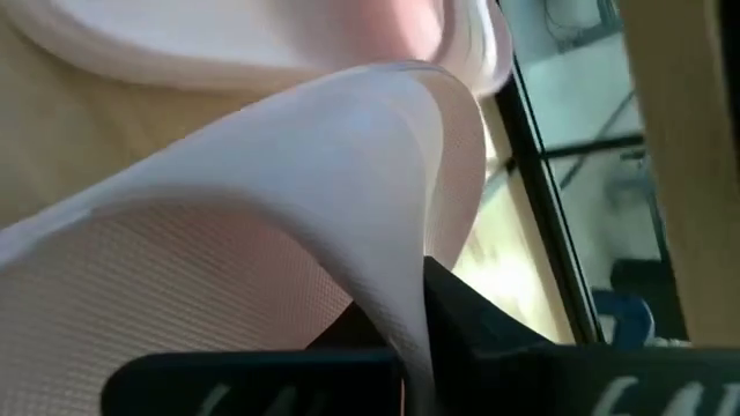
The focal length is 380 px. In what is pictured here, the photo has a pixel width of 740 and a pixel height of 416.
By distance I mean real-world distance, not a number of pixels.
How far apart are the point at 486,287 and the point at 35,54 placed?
10.12 inches

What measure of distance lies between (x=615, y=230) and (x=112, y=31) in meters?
3.158

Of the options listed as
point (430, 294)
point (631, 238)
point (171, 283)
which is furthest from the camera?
point (631, 238)

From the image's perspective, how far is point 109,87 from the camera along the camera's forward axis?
0.122 m

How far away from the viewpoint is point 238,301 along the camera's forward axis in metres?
0.116

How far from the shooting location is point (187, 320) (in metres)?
0.107

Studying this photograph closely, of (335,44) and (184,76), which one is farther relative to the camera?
(335,44)

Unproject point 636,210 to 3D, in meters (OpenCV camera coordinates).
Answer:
(1.980, 0.009, 2.812)

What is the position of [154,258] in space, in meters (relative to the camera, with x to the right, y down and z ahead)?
(-0.057, 0.012, 0.095)

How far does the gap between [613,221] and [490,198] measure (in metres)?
2.933

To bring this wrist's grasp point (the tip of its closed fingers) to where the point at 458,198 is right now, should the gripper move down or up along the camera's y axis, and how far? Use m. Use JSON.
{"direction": "up", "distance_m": 0.023}

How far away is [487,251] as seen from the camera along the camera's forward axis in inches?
10.52

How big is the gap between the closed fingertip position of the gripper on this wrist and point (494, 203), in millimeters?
187

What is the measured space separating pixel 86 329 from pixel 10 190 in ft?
0.163

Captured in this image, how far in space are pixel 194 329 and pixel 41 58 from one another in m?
0.094

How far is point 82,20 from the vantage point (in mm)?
116

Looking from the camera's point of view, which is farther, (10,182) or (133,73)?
(133,73)

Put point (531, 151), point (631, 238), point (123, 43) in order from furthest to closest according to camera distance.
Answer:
point (631, 238) > point (531, 151) > point (123, 43)

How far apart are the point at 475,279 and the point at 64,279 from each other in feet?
0.732

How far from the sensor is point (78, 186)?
0.378 ft

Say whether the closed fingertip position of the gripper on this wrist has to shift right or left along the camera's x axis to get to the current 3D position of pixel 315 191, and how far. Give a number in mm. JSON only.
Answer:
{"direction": "left", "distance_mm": 23}

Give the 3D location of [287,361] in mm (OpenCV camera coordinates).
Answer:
(-8, 14, 35)

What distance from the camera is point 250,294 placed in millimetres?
118

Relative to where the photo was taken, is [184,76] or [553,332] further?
[553,332]

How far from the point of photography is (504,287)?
281 millimetres

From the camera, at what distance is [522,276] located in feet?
0.984

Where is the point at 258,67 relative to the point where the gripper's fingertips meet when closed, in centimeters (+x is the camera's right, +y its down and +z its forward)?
(-6.0, -7.8, 4.7)
